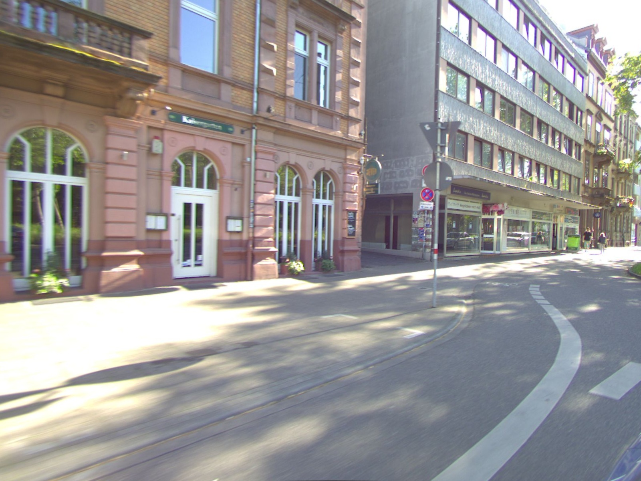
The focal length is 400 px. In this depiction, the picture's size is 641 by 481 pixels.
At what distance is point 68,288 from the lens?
8.20 meters

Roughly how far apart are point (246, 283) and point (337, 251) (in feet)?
14.5

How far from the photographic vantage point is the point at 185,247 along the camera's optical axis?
37.1 feet

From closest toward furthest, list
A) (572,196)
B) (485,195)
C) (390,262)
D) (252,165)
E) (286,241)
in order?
(252,165)
(286,241)
(390,262)
(485,195)
(572,196)

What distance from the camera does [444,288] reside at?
10462mm

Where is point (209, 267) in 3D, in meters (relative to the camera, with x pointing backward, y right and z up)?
(-10.80, -2.99, -0.71)

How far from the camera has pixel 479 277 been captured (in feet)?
42.1

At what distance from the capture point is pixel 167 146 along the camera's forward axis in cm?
962

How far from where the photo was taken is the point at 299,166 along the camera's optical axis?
40.8 feet

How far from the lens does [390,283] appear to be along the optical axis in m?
10.9

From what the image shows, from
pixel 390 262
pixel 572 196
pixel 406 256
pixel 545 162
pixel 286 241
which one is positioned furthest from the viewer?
pixel 572 196

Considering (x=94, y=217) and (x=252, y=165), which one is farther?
(x=252, y=165)

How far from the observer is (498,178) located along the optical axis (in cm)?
2163

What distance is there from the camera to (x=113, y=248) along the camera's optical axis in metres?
8.71

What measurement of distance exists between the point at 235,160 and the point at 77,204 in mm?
3856

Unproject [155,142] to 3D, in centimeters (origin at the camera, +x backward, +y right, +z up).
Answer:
(-929, -381, 217)

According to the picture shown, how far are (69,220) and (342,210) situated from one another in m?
7.88

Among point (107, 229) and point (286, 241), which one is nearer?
point (107, 229)

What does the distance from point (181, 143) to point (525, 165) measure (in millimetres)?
22262

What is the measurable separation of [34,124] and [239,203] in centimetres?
474

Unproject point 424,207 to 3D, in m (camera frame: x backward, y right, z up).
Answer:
(-17.90, 4.70, 1.46)

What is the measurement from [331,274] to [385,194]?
10.1 metres

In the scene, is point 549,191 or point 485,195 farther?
point 549,191
